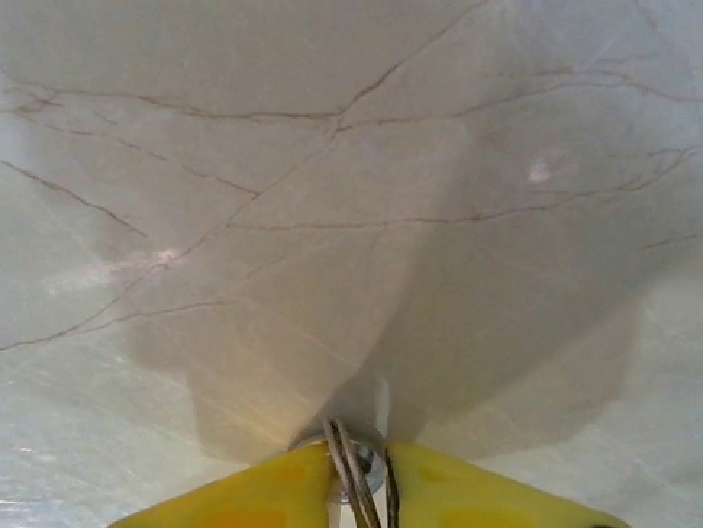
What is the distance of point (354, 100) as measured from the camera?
0.220ft

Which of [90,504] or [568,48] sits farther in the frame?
[90,504]

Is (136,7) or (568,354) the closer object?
(136,7)

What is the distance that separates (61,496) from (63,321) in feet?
0.124

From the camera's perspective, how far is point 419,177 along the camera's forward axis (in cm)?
7.2

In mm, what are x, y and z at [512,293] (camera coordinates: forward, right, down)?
(81, 23, 4)

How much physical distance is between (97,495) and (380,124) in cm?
8.0

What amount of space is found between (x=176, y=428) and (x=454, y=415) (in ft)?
0.147

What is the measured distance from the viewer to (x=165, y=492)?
0.324 ft

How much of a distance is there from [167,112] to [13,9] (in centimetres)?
1.9

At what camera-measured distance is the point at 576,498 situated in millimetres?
102

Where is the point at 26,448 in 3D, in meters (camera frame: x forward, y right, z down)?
(0.093, -0.053, 0.030)

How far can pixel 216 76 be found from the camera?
6.5 centimetres

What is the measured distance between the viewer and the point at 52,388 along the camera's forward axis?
0.087 m

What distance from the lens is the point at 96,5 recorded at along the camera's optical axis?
6.1cm

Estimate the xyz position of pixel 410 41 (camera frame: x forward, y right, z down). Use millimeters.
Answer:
(64, 7, -25)

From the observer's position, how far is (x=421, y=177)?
2.83 inches

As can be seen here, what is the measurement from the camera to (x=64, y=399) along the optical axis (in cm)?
8.8

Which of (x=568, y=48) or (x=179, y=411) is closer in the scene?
(x=568, y=48)

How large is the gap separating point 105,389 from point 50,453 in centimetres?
1.8

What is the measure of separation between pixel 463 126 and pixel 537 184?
0.013m
